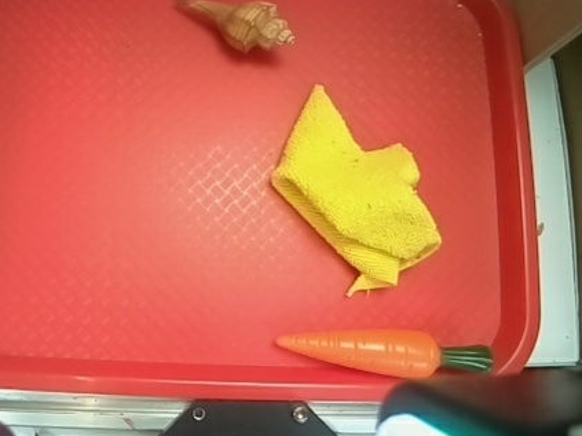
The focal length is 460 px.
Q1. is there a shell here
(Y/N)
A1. Y

